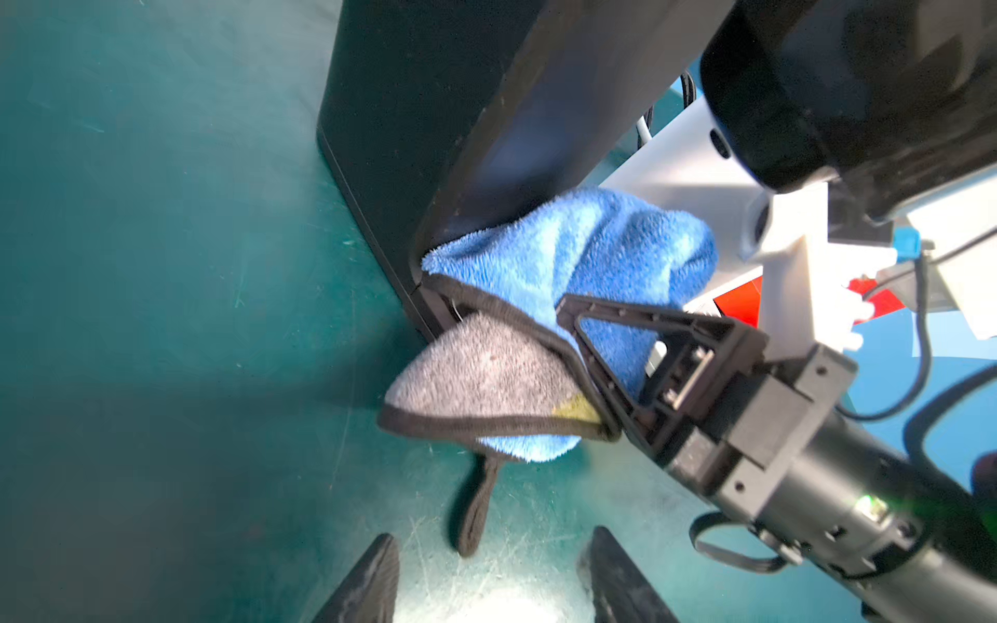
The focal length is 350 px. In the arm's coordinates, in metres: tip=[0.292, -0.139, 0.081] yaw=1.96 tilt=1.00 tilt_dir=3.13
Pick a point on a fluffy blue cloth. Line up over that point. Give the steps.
Fluffy blue cloth: at (600, 245)
Spot straight below the gripper: (409, 505)
Offset right in the image ≈ 0.064 m
Offset up in the image ≈ 0.109 m
Image right, in the arm's axes = (cos(yaw), sin(yaw)) = (cos(1.96), sin(1.96)) = (-0.379, 0.925)
Image up, in the arm's axes = (-sin(yaw), cos(yaw)) = (-0.925, -0.379)
Move = offset right × image right + offset up × image up = 0.064 × (-0.379, 0.925) + 0.109 × (-0.925, -0.379) = (-0.125, 0.018) m
Goal = tip + move = (0.292, -0.139) + (-0.125, 0.018) = (0.167, -0.121) m
Distance to move = √((-0.125)² + 0.018²) = 0.126 m
Lined up to begin with (within 0.02 m)? 0.126 ≥ 0.02, so no
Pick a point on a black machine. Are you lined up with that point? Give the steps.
Black machine: at (524, 135)
Spot straight below the gripper: (409, 505)
Offset right in the image ≈ -0.004 m
Offset up in the image ≈ 0.107 m
Image right, in the arm's axes = (cos(yaw), sin(yaw)) = (cos(1.96), sin(1.96)) = (-0.379, 0.925)
Image up, in the arm's axes = (-sin(yaw), cos(yaw)) = (-0.925, -0.379)
Move = offset right × image right + offset up × image up = -0.004 × (-0.379, 0.925) + 0.107 × (-0.925, -0.379) = (-0.097, -0.044) m
Goal = tip + move = (0.292, -0.139) + (-0.097, -0.044) = (0.195, -0.183) m
Distance to move = √((-0.097)² + (-0.044)²) = 0.107 m
Lined up (within 0.02 m)? 0.107 ≥ 0.02, so no
